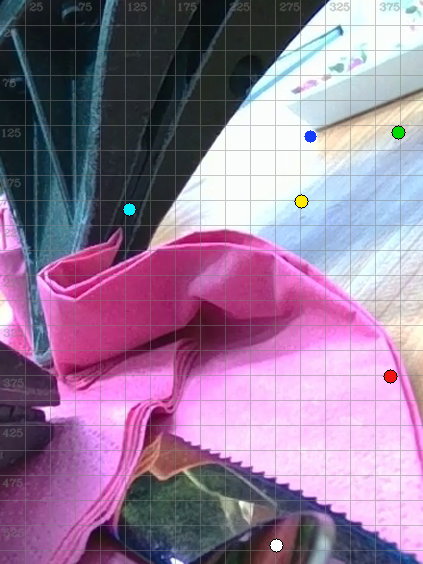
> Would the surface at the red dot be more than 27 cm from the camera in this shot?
No
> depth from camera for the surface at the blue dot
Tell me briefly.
Somewhere near 34.1 cm.
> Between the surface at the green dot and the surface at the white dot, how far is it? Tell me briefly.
Around 20.0 cm, point to point.
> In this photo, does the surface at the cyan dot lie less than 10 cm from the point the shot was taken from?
No
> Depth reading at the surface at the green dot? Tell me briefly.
Estimated at 25.9 cm.
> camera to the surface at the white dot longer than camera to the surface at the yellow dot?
No
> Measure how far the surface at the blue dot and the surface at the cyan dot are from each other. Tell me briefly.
Close to 17.5 cm.
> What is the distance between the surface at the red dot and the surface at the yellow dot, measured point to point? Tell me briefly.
About 13.7 cm apart.
